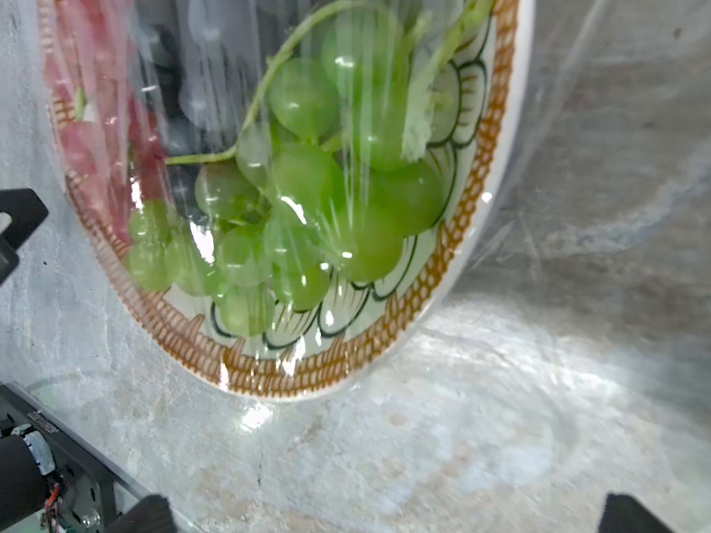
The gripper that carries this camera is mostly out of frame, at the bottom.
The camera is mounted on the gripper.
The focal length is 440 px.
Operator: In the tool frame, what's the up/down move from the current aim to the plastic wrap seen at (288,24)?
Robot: up 88 mm
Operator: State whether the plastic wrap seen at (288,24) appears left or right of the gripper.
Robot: left
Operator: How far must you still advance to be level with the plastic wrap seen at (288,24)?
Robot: 63 mm
